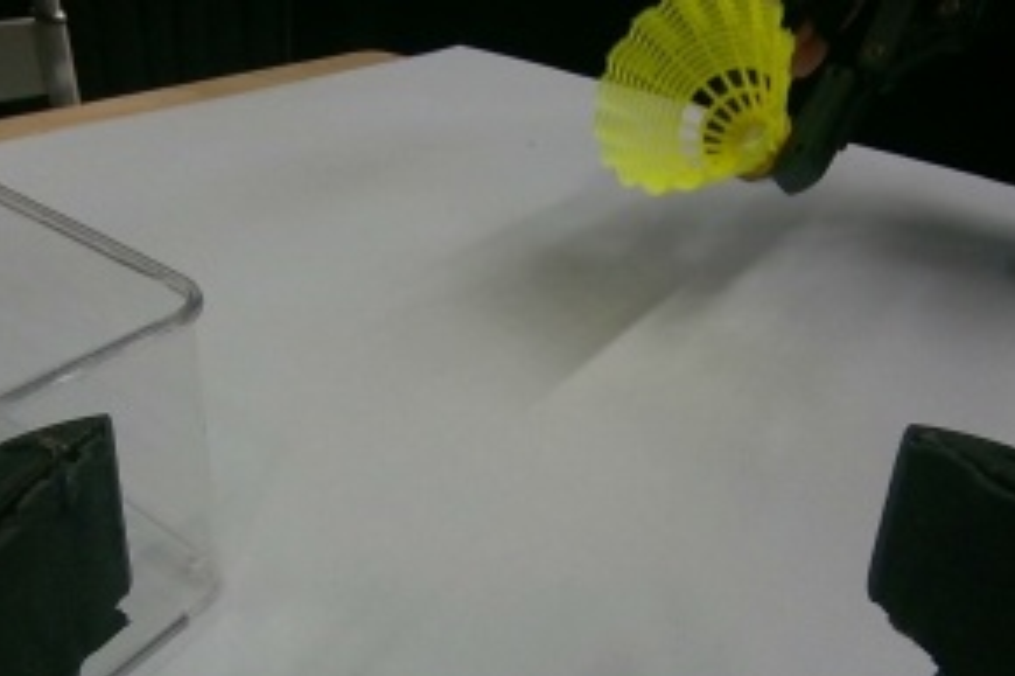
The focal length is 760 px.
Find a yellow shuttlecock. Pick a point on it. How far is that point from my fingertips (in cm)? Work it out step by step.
Where the fingertips would meet: pixel (491, 471), depth ≈ 11.4 cm
Yellow shuttlecock: pixel (698, 78), depth ≈ 24.4 cm
Forward = object depth - fingertip depth = 24.4 - 11.4 = 13.0 cm
Right of the fingertips ≈ 7.8 cm
Down from the fingertips ≈ -11.8 cm
Distance = √(forward² + right² + down²) = √(13.0² + 7.8² + (-11.8)²) = 19.2 cm
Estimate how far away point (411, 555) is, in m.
0.198
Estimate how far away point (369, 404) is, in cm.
24.7
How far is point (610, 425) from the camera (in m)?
0.251
